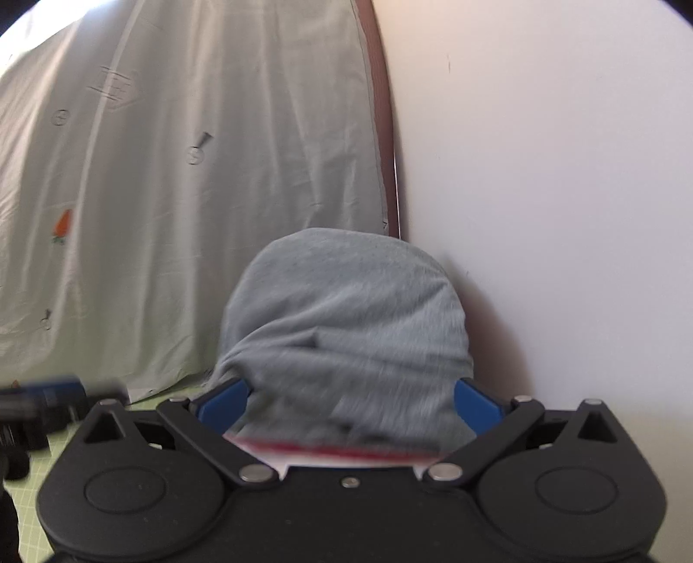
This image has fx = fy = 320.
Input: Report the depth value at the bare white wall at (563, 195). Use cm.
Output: Approximately 16.5 centimetres
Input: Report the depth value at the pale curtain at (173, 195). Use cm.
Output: Approximately 39.9 centimetres
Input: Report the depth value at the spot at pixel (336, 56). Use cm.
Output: Approximately 34.1 centimetres
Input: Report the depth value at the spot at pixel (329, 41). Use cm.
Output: Approximately 32.9 centimetres
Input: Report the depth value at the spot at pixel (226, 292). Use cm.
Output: Approximately 47.3 centimetres
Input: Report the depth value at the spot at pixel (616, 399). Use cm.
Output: Approximately 14.4 centimetres
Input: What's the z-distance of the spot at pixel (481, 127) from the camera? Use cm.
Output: Approximately 22.7 centimetres
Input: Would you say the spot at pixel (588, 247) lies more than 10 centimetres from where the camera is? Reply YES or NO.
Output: YES
